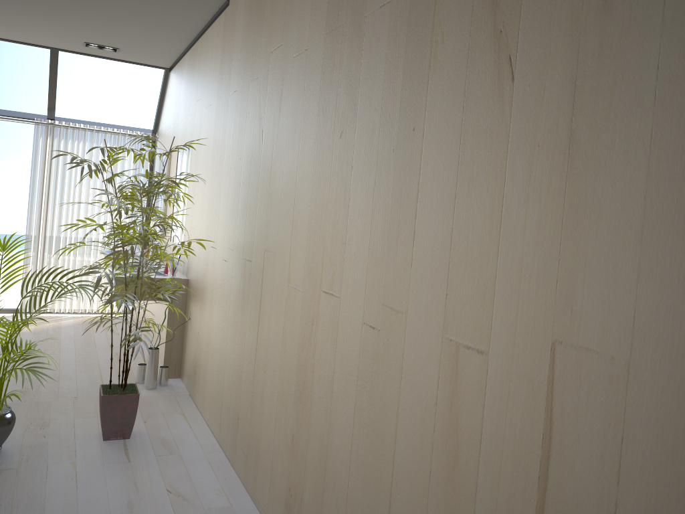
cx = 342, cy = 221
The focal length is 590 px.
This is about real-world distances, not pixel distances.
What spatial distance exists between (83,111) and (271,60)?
47.7 feet

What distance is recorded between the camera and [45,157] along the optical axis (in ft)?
20.7

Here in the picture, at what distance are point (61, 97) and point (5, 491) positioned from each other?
14963 mm

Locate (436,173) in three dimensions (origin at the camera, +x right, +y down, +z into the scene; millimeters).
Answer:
(255, -131, 1605)

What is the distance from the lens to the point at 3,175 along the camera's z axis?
15.2 metres

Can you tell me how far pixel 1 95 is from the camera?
15.1 m

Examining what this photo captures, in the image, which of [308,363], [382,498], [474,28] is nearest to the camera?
[474,28]

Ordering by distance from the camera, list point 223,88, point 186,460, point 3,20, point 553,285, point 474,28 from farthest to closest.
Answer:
point 3,20 > point 223,88 > point 186,460 > point 474,28 > point 553,285

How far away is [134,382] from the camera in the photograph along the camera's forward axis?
14.4 feet

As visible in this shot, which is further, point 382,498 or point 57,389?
point 57,389

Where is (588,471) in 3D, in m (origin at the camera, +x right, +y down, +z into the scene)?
(0.45, 0.46, 1.09)

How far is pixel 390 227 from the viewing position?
1.81 meters

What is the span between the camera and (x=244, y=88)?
11.5 feet

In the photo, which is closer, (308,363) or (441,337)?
(441,337)

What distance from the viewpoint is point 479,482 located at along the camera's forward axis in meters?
1.35

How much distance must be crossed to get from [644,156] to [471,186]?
482mm

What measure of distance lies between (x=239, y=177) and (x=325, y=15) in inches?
50.7

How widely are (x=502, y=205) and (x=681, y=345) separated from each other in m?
0.50

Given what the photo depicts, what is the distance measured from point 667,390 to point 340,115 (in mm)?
1518

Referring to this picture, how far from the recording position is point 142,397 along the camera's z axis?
13.4ft

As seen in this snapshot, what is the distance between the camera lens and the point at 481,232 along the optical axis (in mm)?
1412

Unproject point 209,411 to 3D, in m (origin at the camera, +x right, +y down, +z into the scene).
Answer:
(-0.82, 1.18, 3.67)
